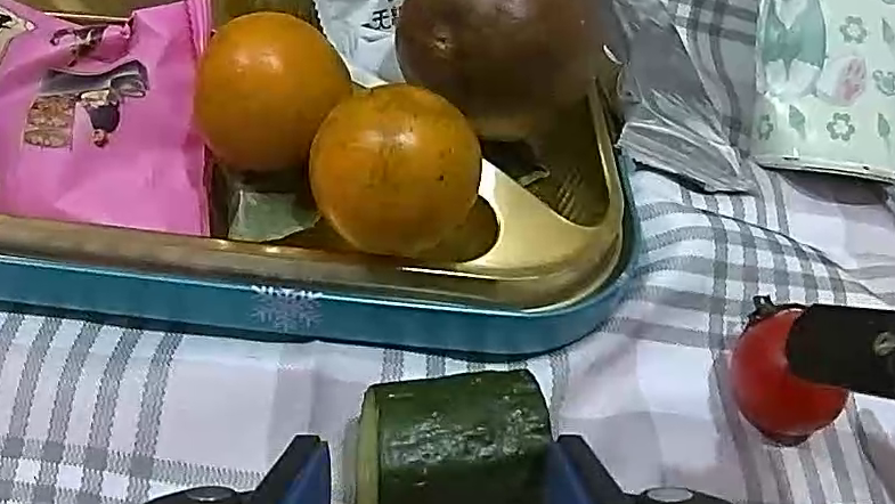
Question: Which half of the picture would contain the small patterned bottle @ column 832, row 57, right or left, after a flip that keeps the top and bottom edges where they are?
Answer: left

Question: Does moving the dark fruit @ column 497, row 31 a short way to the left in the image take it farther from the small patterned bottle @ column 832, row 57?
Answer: yes

